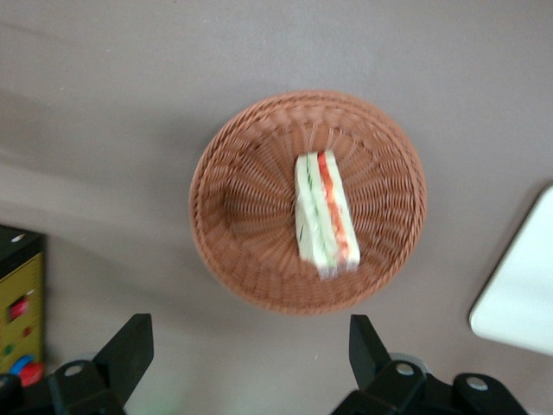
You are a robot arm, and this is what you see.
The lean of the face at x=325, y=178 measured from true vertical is 37 deg.
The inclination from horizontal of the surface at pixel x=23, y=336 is 89 deg.
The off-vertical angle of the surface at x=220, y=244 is 29 deg.
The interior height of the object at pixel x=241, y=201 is 0.043 m.
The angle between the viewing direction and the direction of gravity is 19 deg.
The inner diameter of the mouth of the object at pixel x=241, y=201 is 0.273 m.
